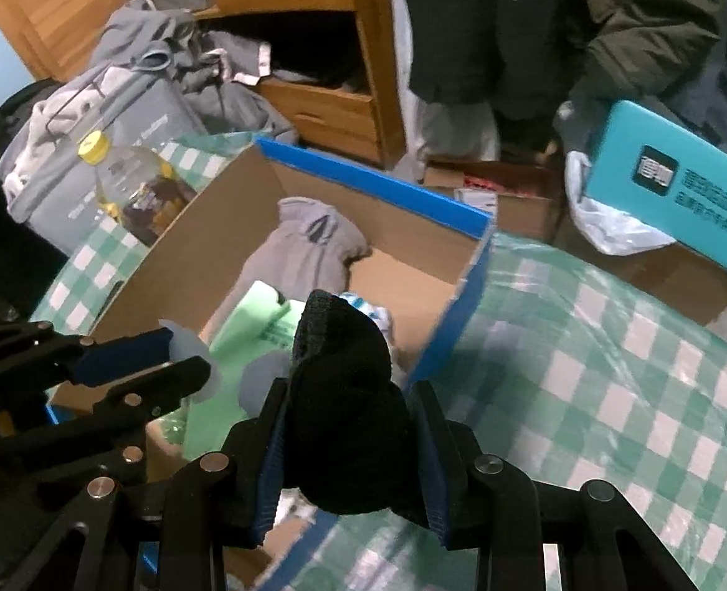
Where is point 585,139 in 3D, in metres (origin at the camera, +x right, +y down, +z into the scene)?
(0.321, -0.224, 0.455)

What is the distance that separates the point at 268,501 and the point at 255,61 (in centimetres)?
101.2

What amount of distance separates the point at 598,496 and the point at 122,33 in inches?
39.75

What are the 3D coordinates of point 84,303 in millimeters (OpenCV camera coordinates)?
(-380, 11, 425)

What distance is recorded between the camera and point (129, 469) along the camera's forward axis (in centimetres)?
9.8

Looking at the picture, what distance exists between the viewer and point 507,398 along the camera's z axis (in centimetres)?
27.6

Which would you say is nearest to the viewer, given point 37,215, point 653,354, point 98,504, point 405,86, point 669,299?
point 98,504

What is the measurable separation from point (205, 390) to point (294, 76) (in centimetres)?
94.7

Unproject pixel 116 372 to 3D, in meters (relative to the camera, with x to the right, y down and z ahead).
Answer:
(-0.116, 0.037, 0.152)

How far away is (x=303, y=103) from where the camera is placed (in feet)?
2.770

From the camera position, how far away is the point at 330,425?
97mm

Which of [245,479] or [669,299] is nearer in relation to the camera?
[245,479]

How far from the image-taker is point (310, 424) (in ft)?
0.319

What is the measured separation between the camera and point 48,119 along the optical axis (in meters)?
0.414

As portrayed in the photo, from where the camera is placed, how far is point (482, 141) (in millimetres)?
740

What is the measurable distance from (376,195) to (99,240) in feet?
1.425

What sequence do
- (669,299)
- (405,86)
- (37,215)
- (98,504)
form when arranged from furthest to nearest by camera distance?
(405,86)
(669,299)
(37,215)
(98,504)

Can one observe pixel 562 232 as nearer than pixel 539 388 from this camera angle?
No

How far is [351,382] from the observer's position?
10.1cm

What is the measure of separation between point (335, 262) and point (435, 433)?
9.95 inches

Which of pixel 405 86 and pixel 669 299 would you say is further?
pixel 405 86

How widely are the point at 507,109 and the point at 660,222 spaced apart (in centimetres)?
26.1

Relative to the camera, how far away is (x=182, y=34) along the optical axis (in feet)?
2.158
